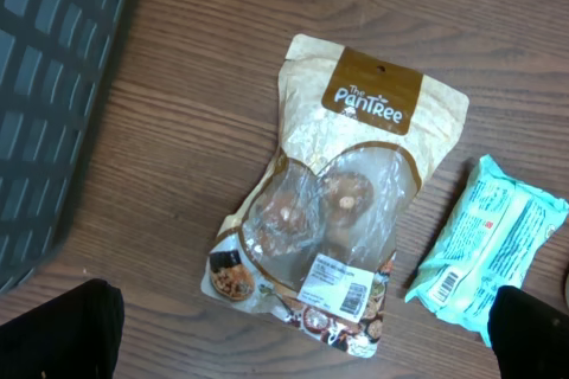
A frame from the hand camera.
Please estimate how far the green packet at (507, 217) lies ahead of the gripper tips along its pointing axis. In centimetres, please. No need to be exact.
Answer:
It's 17 cm.
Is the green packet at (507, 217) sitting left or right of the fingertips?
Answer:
I'd say right.
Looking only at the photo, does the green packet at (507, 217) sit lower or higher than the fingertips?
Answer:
The green packet at (507, 217) is higher in the photo.
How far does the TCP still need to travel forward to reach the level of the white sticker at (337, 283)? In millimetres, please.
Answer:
143 mm.
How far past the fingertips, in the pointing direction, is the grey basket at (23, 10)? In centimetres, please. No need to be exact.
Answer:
I'd say 13 cm.
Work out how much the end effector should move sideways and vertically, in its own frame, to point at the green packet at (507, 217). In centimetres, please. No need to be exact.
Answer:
Move the gripper 15 cm right and 9 cm down.
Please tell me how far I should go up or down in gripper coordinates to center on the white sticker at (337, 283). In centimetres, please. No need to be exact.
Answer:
Move 13 cm down.
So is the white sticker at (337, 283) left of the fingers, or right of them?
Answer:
Hmm, right.
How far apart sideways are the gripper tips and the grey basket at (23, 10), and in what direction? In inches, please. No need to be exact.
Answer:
5 in left or so.
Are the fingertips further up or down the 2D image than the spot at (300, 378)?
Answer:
The fingertips are further up in the 2D image.
